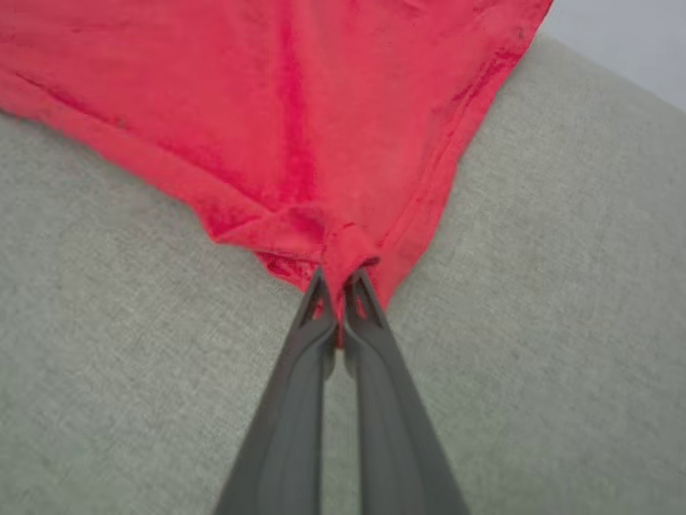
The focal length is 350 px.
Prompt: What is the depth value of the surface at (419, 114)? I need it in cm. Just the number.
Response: 19.6

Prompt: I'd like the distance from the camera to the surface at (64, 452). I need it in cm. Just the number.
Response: 12.9

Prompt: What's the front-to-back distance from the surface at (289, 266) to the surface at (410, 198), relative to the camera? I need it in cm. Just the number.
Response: 2.7

